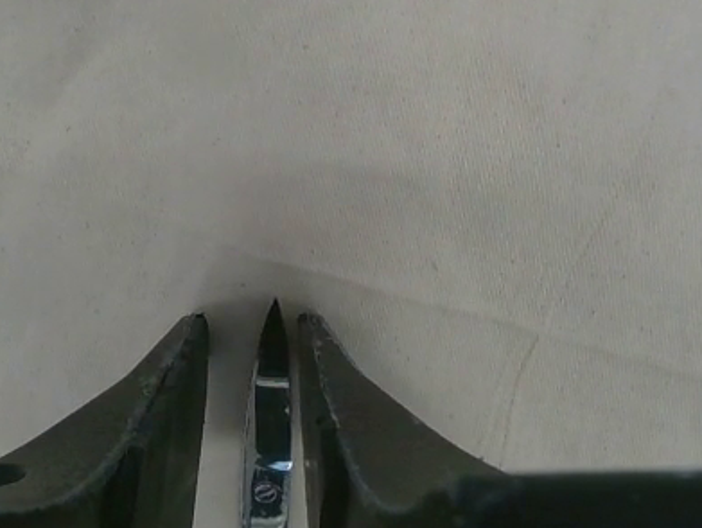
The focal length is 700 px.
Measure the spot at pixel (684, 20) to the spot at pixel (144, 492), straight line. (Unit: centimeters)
12.3 centimeters
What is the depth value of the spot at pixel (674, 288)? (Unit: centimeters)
14.8 centimeters
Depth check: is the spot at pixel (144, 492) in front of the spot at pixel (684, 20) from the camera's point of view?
Yes
